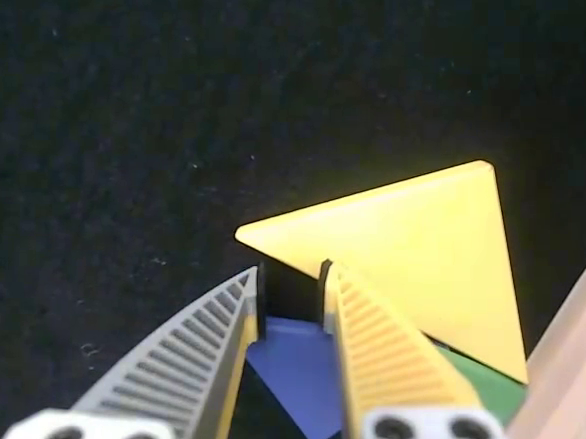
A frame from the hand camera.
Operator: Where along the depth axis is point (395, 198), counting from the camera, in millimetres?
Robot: Around 116mm.
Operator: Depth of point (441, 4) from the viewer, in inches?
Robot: That's 4.4in.
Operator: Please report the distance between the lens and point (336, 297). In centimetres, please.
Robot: 10.7cm.
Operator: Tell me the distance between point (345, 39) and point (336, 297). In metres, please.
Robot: That's roughly 0.063m.
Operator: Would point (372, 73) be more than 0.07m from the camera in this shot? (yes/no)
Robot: yes
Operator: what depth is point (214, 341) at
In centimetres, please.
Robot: That's 9.6cm.
